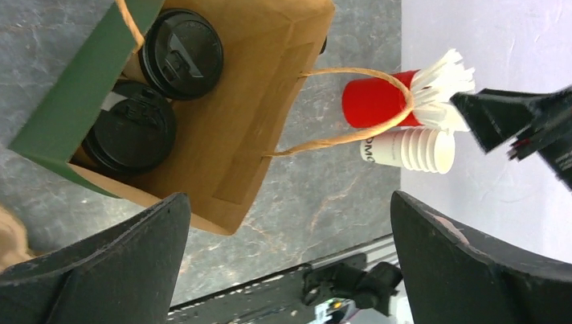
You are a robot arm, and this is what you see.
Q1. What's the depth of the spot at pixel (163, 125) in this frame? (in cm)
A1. Depth: 34.1cm.

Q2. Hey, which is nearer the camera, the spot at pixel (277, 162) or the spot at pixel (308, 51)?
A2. The spot at pixel (308, 51) is closer.

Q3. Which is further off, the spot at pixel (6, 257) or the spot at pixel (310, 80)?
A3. It's the spot at pixel (310, 80).

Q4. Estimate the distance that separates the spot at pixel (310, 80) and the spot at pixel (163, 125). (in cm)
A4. I'd say 38.0cm.

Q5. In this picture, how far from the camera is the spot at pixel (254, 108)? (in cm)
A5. Its depth is about 30.2cm.

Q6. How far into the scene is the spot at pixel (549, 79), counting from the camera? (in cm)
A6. 69.9cm, roughly.

